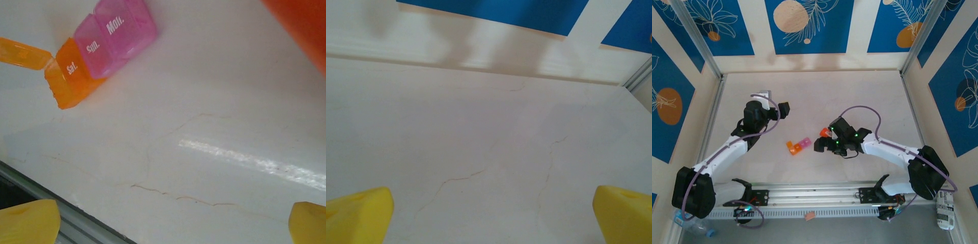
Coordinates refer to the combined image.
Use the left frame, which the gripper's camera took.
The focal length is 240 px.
<question>How far is the containers at pixel 103,46 from my fingertips?</question>
<answer>About 12.1 centimeters.</answer>
